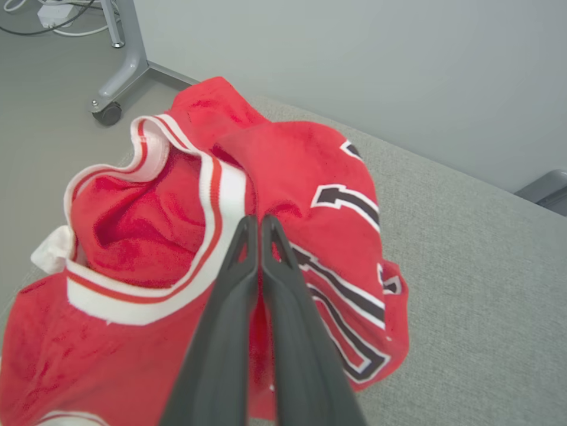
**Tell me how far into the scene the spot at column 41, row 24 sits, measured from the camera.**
96.7 cm

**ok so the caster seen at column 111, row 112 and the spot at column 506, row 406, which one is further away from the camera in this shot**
the caster seen at column 111, row 112

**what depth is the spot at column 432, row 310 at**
23.8 cm

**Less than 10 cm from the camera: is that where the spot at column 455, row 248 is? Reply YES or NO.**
NO

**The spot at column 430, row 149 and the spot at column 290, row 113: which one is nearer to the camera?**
the spot at column 290, row 113

